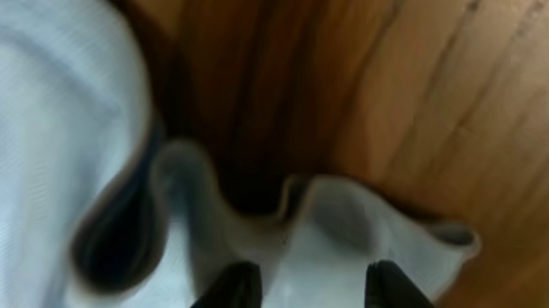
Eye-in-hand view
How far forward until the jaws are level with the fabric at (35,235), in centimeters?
1.1 centimetres
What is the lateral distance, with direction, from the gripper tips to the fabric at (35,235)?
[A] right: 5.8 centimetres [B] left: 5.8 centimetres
B
